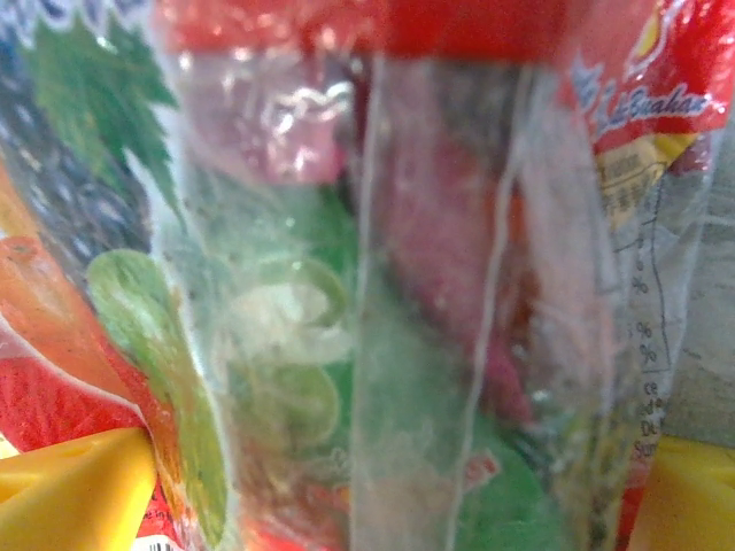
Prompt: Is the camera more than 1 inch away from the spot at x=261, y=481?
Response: yes

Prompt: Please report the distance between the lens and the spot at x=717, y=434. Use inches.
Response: approximately 2.9 inches

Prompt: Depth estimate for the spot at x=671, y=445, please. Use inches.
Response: approximately 3.0 inches

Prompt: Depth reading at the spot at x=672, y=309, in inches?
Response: approximately 2.5 inches

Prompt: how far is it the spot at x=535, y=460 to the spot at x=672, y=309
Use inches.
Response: approximately 1.2 inches

